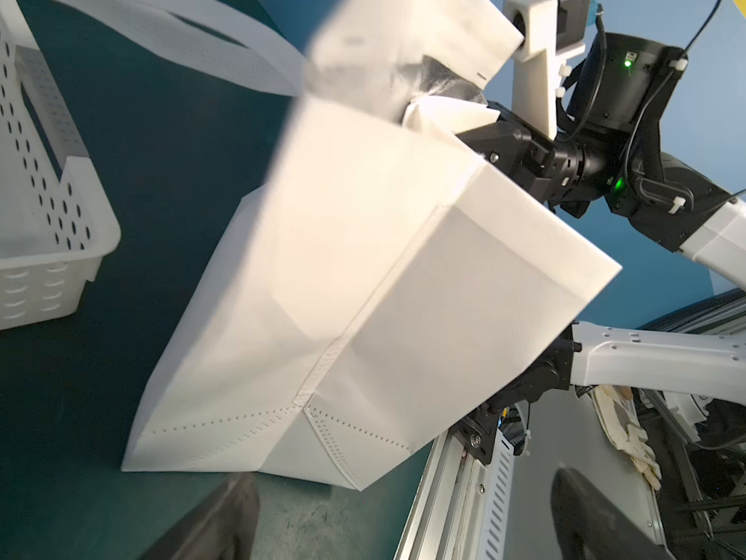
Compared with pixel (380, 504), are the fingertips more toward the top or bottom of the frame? top
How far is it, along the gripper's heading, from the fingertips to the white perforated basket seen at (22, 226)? 0.15 m
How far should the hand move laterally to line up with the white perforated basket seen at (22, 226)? left 0.26 m
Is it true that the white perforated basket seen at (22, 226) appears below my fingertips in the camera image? no
